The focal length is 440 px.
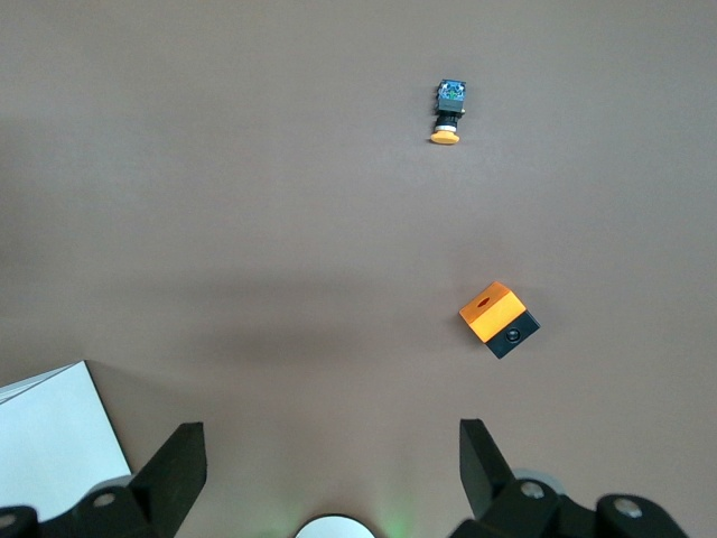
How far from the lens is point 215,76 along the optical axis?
1.994 ft

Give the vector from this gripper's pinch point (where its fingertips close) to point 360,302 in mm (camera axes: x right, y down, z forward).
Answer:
(9, -13, 489)

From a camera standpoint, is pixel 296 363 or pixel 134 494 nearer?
pixel 134 494

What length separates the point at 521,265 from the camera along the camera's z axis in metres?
0.634

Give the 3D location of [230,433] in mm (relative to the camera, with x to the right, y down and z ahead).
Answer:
(-211, 262, 696)

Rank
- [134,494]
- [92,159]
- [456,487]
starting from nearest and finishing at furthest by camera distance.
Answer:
1. [134,494]
2. [92,159]
3. [456,487]

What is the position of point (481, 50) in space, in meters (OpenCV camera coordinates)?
(0.164, -0.300, 0.588)

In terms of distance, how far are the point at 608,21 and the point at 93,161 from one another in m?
0.750

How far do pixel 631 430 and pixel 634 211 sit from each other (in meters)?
0.340

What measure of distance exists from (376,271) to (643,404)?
46.0cm

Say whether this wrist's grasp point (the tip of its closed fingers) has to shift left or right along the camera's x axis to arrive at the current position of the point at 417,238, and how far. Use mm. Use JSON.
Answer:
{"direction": "right", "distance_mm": 93}

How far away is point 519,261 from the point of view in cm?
63.4

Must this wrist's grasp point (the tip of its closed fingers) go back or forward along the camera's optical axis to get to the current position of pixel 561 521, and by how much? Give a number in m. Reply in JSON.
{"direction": "back", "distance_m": 0.066}

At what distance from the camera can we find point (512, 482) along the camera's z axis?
112mm

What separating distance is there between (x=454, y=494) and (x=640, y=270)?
0.451 m

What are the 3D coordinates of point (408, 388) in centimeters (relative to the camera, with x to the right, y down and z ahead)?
(7.3, 18.2, 67.2)

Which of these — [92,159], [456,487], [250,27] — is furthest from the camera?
[456,487]

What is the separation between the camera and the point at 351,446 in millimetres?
692

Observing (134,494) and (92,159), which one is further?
(92,159)

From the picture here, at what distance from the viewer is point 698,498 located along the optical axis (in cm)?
68.2

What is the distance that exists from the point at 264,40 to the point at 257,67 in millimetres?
37

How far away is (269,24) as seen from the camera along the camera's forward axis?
59.3 cm

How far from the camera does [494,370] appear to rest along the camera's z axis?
26.05 inches

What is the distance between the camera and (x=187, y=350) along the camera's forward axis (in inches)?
26.58

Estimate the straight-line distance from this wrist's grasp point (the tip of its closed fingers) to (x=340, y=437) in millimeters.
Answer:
566

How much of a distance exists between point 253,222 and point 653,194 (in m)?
0.576

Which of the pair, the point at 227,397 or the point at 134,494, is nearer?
the point at 134,494
